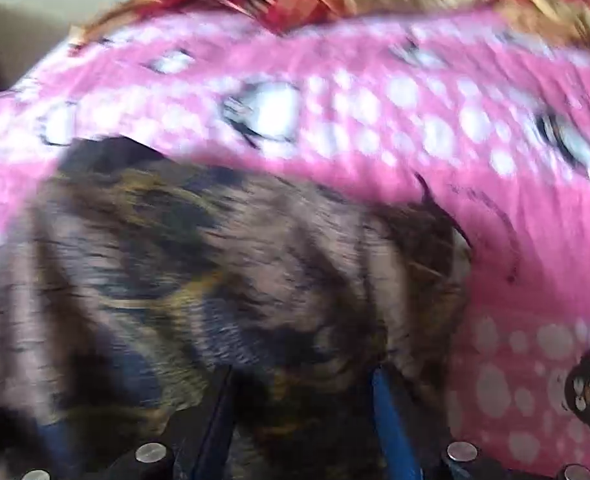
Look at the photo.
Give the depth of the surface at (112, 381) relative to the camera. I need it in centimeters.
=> 12.8 cm
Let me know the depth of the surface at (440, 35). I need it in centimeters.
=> 27.0 cm
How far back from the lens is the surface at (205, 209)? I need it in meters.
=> 0.169 m
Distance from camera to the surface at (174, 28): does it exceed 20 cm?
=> Yes
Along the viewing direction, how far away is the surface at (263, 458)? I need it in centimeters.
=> 10.3 cm
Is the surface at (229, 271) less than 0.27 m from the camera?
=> Yes
